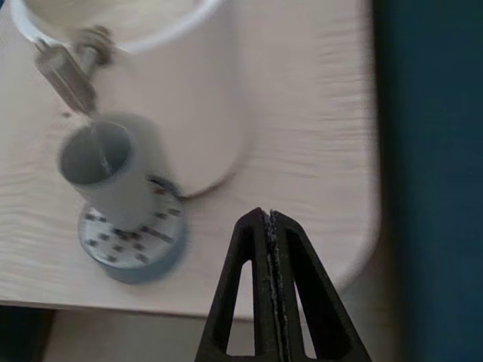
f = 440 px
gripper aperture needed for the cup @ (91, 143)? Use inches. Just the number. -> 2.7
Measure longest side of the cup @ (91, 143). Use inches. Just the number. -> 4.7
